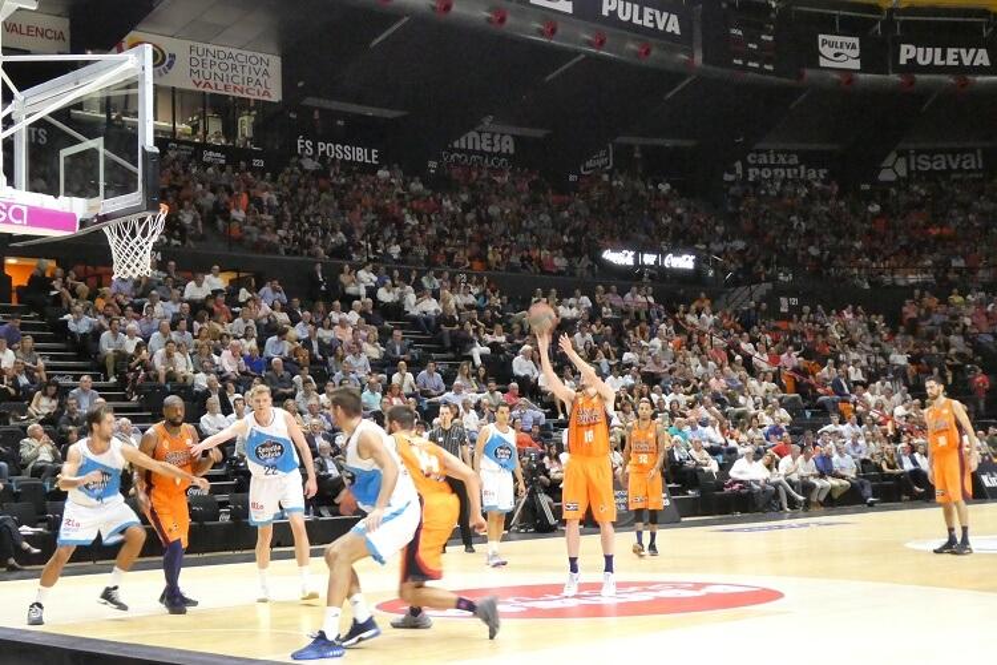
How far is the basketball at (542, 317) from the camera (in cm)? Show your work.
Opposite edges: (542, 300), (542, 333)
True size ≈ 23.8 cm
Apparent size = 333 - 300 = 33 px
Focal length ≈ 1290 px
Depth = focal length · true size / apparent size = 1290 · 23.8 / 33 = 930.4 cm
